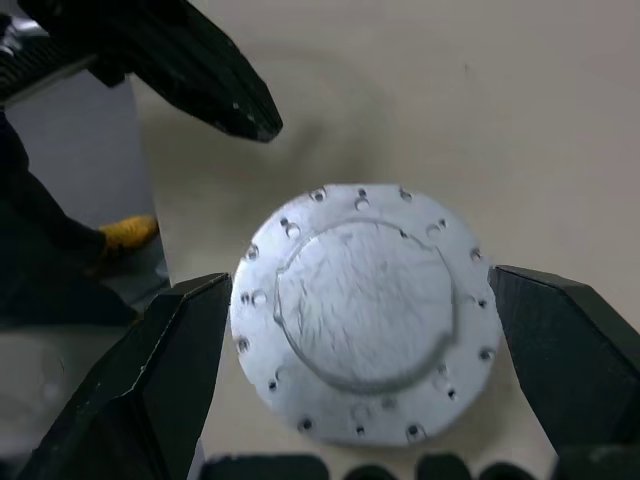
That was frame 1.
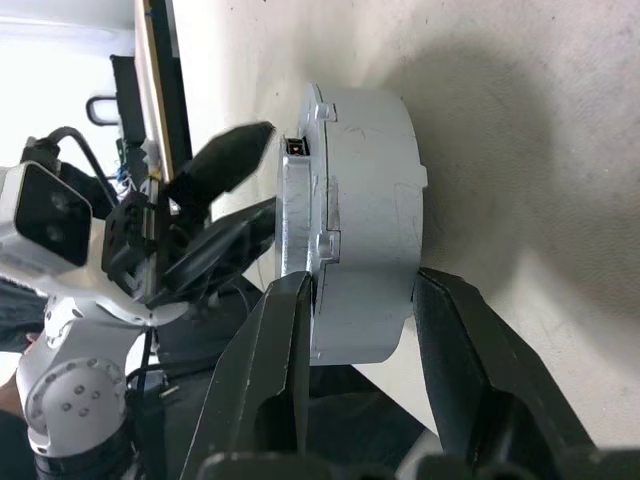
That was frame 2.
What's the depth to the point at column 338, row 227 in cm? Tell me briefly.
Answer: Roughly 8.8cm from the viewpoint.
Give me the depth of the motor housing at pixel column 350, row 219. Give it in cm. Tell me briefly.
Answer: Depth: 8.9cm.
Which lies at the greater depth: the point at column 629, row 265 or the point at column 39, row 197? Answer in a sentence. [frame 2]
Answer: The more distant is the point at column 39, row 197.
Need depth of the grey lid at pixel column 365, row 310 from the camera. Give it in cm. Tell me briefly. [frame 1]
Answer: Depth: 12.3cm.
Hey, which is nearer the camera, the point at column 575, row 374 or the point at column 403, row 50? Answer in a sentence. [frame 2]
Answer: The point at column 575, row 374 is nearer the lens.
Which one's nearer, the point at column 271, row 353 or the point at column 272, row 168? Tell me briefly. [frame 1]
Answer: Looks like the point at column 271, row 353.
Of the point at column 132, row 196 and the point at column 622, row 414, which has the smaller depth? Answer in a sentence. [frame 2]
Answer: The point at column 622, row 414 is in front.
